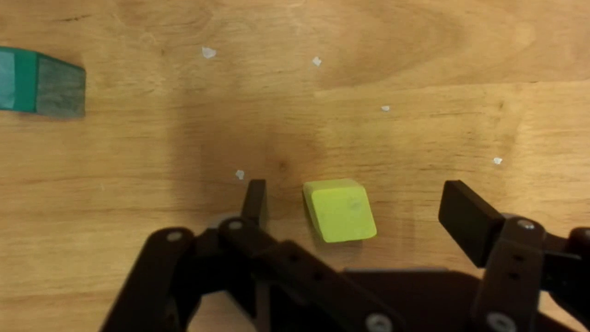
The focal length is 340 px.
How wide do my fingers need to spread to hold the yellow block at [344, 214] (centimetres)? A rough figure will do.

4cm

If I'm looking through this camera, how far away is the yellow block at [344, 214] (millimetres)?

196mm

